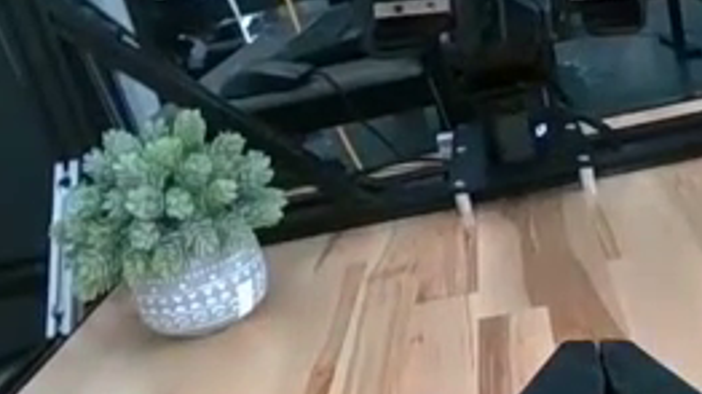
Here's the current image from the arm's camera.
Question: Say the depth of pixel x=143, y=357.
Answer: 62.6 cm

Question: Estimate the camera's range to pixel x=542, y=151.
Answer: 73.4 cm

Question: In this picture, how far from the camera is pixel x=472, y=148?
Answer: 78.2 cm

Question: Is pixel x=314, y=124 less than 60 cm away from where the picture was taken? Answer yes or no.
Answer: no

Question: Looking at this photo, is pixel x=52, y=12 or pixel x=499, y=255 farther from where the picture was taken?
Answer: pixel x=52, y=12

Question: Find out if pixel x=515, y=293 is farther than 29 cm from the camera
Answer yes or no.
Answer: yes

